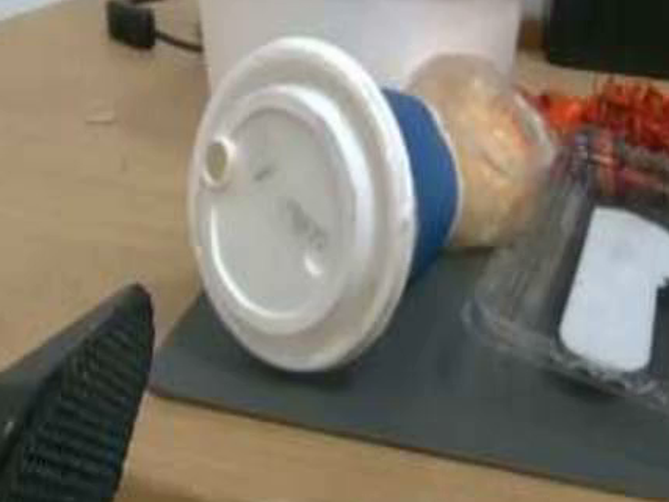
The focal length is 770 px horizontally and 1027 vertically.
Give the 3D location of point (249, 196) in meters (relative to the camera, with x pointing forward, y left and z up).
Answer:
(0.269, 0.028, 0.014)

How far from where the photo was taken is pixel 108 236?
1.223 ft

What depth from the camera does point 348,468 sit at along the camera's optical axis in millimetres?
244

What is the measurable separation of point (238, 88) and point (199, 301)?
8.1 cm

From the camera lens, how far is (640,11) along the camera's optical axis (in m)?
0.659

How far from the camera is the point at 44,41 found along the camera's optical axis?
0.646 m

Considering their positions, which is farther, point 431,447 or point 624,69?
point 624,69

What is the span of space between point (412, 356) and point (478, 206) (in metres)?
0.082

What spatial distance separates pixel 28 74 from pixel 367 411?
1.351 feet

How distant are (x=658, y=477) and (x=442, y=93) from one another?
0.169 meters

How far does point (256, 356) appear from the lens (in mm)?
290

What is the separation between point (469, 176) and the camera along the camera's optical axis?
348mm

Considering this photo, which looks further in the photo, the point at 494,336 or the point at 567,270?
the point at 567,270

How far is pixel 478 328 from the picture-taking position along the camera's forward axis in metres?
0.267

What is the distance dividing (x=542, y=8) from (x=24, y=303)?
0.547 metres

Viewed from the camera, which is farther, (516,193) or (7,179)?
(7,179)

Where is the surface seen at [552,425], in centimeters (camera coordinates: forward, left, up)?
(26.1, -7.7, -4.6)

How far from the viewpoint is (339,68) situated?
25.6 cm

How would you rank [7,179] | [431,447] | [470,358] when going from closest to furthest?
[431,447] < [470,358] < [7,179]

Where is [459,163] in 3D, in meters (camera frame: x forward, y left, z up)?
(0.348, -0.059, 0.030)

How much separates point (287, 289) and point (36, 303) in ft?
0.391

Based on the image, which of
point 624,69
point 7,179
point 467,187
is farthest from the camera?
point 624,69

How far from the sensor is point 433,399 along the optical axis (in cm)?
27.2
